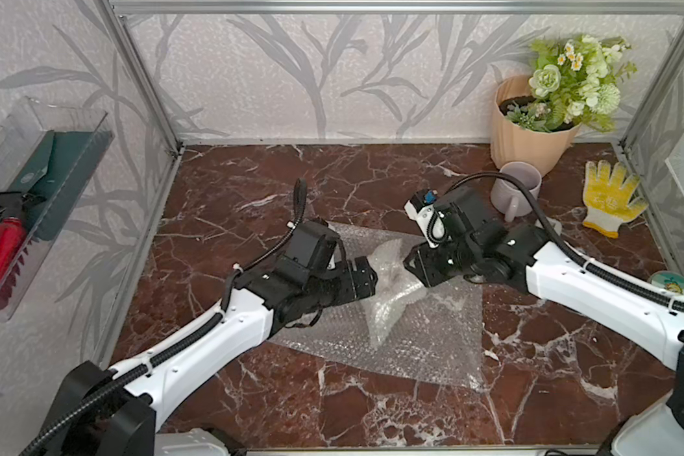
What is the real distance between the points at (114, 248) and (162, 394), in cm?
69.3
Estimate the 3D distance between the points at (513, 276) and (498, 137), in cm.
53.8
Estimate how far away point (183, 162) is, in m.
1.199
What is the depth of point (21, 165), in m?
0.750
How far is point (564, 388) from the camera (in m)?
0.850
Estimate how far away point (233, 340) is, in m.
0.536
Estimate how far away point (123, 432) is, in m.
0.405
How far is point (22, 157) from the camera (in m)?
0.758
